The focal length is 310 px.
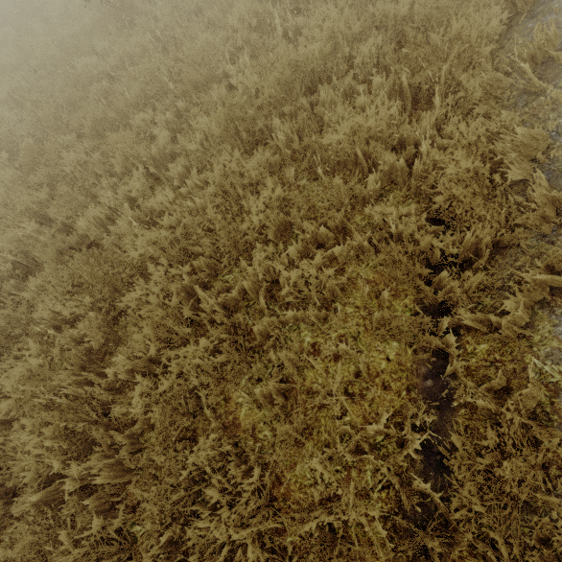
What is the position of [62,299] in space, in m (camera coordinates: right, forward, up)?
(-2.59, 3.72, -0.23)

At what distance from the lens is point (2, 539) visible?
9.97ft

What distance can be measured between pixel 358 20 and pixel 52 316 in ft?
18.3

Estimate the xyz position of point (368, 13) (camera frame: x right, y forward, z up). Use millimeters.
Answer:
(1291, 4533, 3902)

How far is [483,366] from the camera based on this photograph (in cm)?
241

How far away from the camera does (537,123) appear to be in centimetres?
294

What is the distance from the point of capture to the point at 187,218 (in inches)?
147

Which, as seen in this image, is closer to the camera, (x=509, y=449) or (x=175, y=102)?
(x=509, y=449)

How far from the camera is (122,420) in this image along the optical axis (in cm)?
317

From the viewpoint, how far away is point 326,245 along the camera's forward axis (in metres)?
3.22

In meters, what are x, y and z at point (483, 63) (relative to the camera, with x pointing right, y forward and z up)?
(2.19, 3.30, 2.34)

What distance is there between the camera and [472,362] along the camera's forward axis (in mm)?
2466

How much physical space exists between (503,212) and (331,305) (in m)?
1.64

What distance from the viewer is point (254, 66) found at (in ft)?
15.3

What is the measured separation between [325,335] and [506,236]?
69.8 inches

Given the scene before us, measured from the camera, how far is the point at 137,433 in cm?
308

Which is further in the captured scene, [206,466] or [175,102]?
[175,102]

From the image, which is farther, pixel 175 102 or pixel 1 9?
pixel 1 9

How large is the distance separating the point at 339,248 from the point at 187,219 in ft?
6.20

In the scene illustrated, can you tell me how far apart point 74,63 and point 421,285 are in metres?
8.04

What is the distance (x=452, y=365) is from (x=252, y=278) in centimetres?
198

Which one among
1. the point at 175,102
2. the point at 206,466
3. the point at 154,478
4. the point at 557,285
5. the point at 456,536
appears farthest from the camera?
the point at 175,102

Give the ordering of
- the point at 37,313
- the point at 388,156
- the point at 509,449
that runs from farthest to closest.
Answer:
1. the point at 37,313
2. the point at 388,156
3. the point at 509,449
